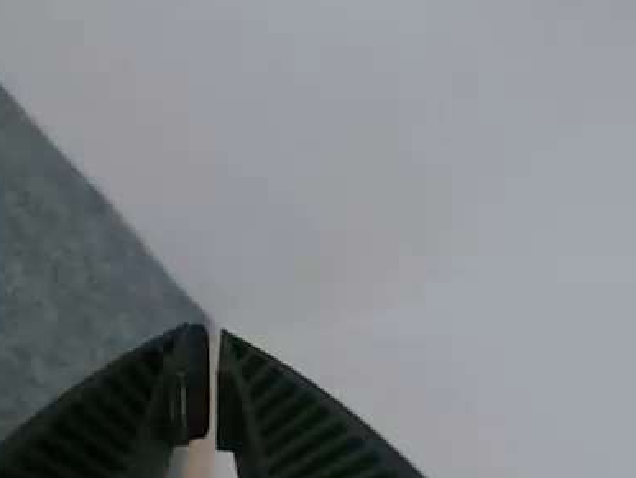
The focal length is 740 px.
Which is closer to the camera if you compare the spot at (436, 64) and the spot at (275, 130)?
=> The spot at (436, 64)
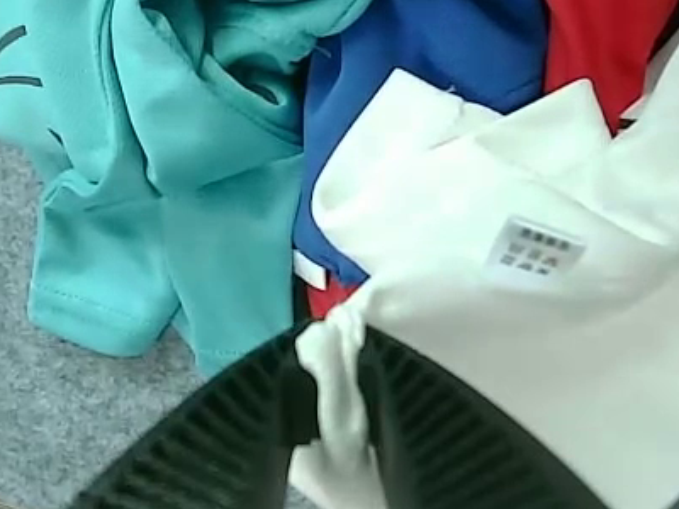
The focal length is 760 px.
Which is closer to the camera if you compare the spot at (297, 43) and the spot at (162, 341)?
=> The spot at (297, 43)
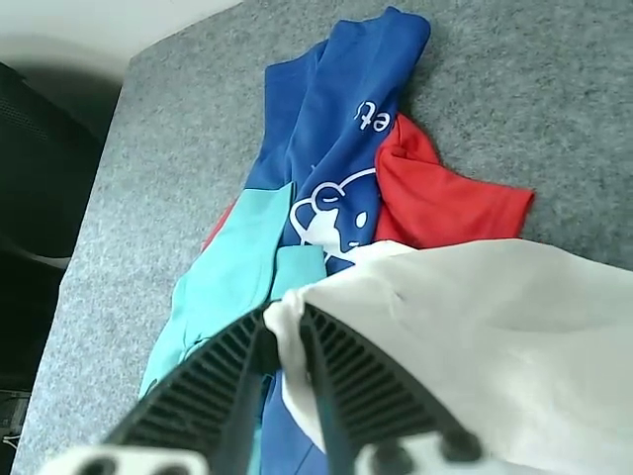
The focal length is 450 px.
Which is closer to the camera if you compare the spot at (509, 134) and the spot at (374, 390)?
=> The spot at (374, 390)
